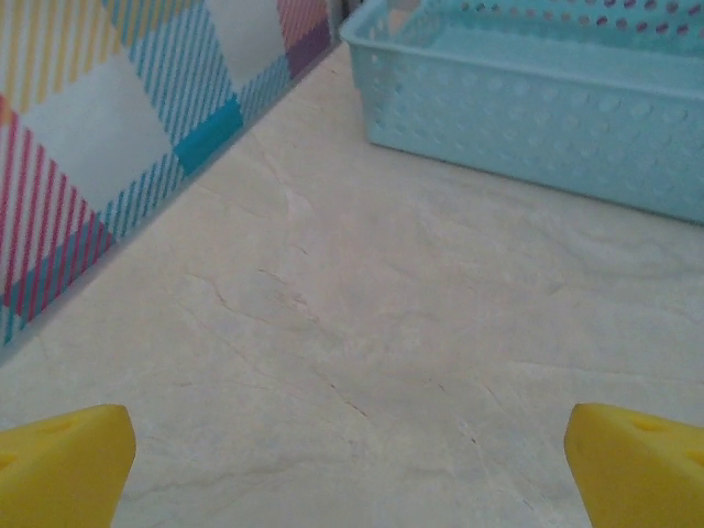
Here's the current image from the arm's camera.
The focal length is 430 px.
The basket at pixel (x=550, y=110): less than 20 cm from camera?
No
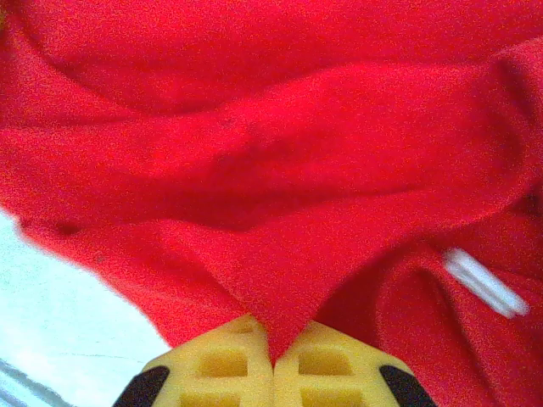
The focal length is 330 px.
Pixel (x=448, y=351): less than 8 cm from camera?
No
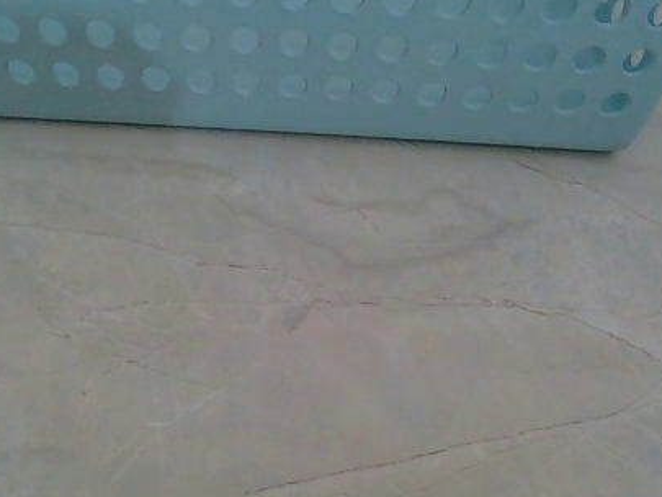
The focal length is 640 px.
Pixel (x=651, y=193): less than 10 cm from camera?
No
